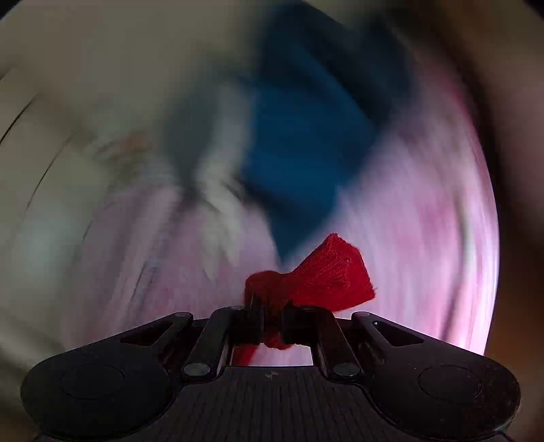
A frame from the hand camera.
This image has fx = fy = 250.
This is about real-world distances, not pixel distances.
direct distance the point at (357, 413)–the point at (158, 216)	73.3 cm.
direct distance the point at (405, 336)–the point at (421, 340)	0.7 cm.
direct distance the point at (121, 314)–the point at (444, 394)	73.7 cm.
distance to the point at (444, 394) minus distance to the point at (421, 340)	-2.5 cm.
